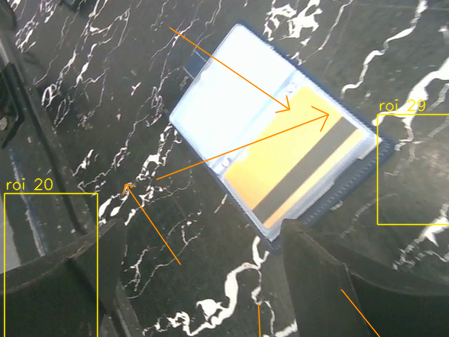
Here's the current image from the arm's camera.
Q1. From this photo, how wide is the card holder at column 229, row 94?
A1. Around 94 mm, I'd say.

